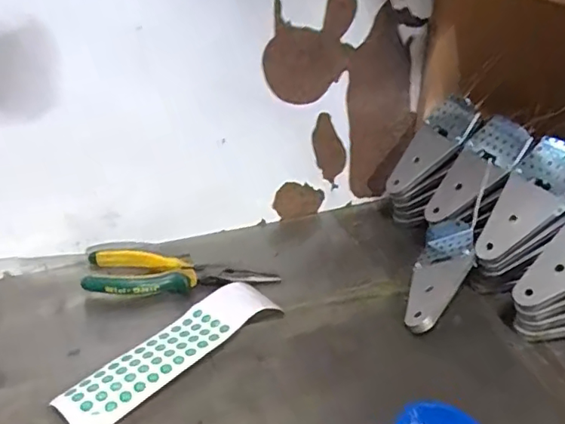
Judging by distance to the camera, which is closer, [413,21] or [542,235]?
[542,235]

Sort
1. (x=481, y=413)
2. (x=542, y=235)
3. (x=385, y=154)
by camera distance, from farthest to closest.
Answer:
(x=385, y=154) → (x=542, y=235) → (x=481, y=413)

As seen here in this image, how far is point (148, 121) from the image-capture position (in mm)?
555

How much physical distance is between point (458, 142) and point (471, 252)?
148 mm

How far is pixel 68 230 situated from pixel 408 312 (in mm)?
365

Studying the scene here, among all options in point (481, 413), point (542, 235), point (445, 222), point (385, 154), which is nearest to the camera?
point (481, 413)

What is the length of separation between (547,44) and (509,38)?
0.043 m

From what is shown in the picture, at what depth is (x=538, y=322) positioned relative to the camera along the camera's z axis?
50.5cm

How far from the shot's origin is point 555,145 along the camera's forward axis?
0.552 meters

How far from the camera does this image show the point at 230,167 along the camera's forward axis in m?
0.660

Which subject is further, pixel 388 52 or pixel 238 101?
pixel 388 52

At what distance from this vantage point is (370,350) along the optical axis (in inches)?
20.25

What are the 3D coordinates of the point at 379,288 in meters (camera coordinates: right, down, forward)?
(0.104, 0.082, 0.586)

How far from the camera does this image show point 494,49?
0.647 m

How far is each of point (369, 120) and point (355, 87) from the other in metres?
0.051

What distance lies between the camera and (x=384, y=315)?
0.547 m

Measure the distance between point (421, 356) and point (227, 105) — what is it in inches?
12.54

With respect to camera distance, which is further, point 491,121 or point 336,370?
point 491,121

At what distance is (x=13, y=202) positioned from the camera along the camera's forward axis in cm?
56.3

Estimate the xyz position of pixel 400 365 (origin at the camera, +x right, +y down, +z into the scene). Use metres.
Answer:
(0.109, 0.141, 0.499)

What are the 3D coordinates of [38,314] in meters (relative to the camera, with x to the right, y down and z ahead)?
(-0.232, 0.098, 0.528)

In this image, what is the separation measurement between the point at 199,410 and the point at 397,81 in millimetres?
442

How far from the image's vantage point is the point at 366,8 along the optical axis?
0.597 m
